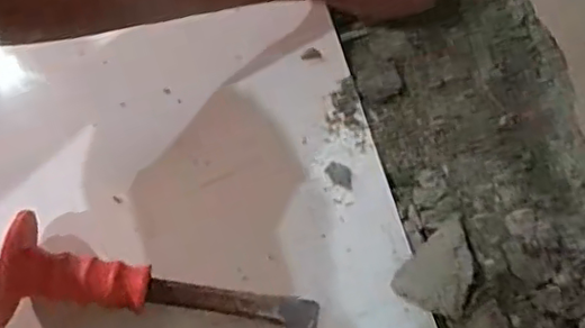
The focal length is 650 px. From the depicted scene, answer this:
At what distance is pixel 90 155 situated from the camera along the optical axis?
483mm

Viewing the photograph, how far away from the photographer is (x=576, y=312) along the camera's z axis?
45.0 centimetres

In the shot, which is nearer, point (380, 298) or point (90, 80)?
point (380, 298)

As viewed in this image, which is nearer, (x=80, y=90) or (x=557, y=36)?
(x=557, y=36)

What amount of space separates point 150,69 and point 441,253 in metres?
0.249

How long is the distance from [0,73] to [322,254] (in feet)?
0.913

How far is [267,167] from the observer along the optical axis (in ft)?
1.551

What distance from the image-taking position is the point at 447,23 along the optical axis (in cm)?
50.0

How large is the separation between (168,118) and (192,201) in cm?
6.6

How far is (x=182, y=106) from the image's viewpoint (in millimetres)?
485

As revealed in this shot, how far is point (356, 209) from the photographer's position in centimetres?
46.2

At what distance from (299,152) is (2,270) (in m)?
0.210

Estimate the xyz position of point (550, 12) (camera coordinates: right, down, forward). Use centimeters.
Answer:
(17.2, -10.1, 43.0)

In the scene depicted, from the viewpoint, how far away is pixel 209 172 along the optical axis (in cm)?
47.4

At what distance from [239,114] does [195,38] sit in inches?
2.61

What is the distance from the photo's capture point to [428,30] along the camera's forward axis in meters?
0.493

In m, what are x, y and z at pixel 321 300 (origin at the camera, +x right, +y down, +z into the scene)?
(0.020, 0.093, 0.448)

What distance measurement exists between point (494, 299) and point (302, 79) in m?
0.205

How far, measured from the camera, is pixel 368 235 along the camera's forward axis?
0.456 metres

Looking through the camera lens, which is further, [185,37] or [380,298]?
[185,37]

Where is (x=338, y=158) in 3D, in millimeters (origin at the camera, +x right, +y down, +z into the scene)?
(33, -4, 469)
